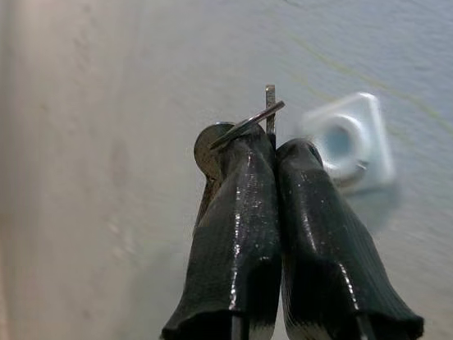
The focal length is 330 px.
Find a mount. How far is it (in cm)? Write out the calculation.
Position in the image: (347, 142)
Edges: (334, 101), (358, 192)
Apparent size = sqrt((358 - 334)^2 + (192 - 101)^2) = 94 px
Actual size: about 4.2 cm
Distance from the camera = focal length * actual size / apparent size = 330 * 4.2 / 94 = 14.7 cm
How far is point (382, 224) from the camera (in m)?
0.137
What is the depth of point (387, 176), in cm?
13.5
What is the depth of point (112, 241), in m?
0.352
